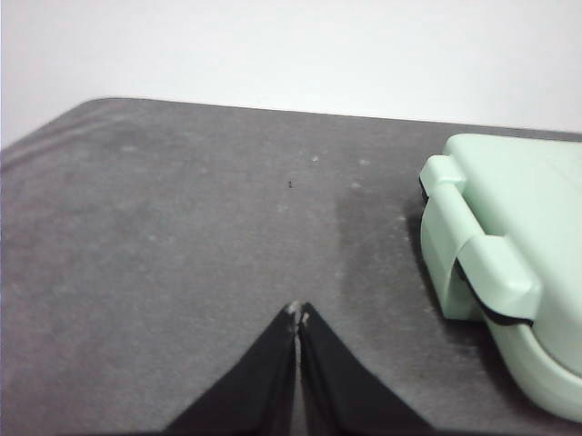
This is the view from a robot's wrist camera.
Which is the closer of the two, pixel column 307, row 178 or pixel column 539, row 31?
Answer:
Between pixel column 307, row 178 and pixel column 539, row 31, the one that comes first in depth is pixel column 307, row 178.
For this image, determine the depth of pixel column 557, row 228.
Answer:
Looking through the camera, pixel column 557, row 228 is about 24.7cm away.
Is it more than 90cm from the camera to pixel column 418, row 213? True or false?
Answer:
false
How long would a straight line from pixel column 474, row 282 to pixel column 557, row 228 be?
Answer:
The distance from pixel column 474, row 282 to pixel column 557, row 228 is 6.3cm.
I need the actual distance from pixel column 418, row 213 to pixel column 251, row 378, not the on-screen one.
Answer:
Taking depth into account, pixel column 418, row 213 and pixel column 251, row 378 are 37.7cm apart.
Is pixel column 457, row 185 in excess of 72cm from the lens? True or false?
Answer:
false
Estimate, in the real 3D scene, the distance from pixel column 539, row 31 to pixel column 307, row 178.
Answer:
The Euclidean distance from pixel column 539, row 31 to pixel column 307, row 178 measures 45.5cm.
Could you estimate how far pixel column 474, row 282 is from the camera?
Answer:
The z-distance from the camera to pixel column 474, row 282 is 23.8cm.
